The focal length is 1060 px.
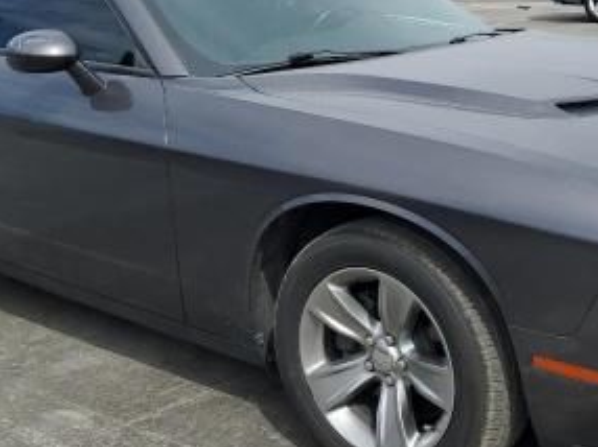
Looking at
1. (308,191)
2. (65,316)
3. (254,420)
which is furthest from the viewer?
(65,316)

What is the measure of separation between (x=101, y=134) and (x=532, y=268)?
5.00 ft

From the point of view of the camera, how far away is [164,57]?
10.6 ft

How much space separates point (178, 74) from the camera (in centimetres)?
320

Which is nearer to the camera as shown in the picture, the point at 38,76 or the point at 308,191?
the point at 308,191

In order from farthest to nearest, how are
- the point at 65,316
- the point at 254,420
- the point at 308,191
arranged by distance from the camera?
the point at 65,316
the point at 254,420
the point at 308,191

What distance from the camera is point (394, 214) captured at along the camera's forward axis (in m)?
2.64

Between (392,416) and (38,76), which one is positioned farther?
(38,76)

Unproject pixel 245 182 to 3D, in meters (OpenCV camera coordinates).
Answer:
(-0.15, -0.11, 2.96)

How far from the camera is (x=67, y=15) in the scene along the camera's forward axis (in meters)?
3.57

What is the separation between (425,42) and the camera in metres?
3.71

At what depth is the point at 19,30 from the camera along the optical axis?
3.77 metres

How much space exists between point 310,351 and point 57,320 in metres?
1.61

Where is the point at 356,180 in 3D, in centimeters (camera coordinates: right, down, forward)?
(15, -11, 270)

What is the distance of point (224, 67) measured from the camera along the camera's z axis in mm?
3221

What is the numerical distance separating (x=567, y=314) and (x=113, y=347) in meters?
2.04

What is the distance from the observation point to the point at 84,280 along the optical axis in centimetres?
361

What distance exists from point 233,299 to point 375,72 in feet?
2.62

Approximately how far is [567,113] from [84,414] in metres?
1.78

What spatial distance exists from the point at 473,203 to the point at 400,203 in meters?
0.21

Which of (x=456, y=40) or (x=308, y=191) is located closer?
(x=308, y=191)

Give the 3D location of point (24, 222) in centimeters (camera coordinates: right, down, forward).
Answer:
(-96, 0, 376)

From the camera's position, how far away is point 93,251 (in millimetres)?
3506
